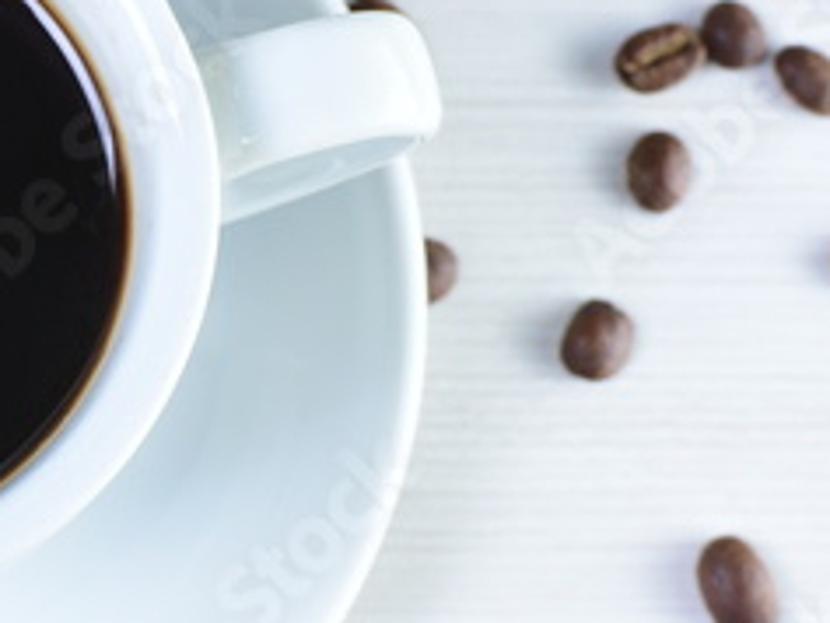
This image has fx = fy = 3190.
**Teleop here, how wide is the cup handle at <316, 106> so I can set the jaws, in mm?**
Just about 16 millimeters.

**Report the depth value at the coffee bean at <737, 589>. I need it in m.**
I'd say 0.390 meters.

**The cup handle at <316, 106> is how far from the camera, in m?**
Estimated at 0.306 meters.

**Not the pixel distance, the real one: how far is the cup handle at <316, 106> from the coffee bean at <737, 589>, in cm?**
Straight line: 11.6 centimeters.

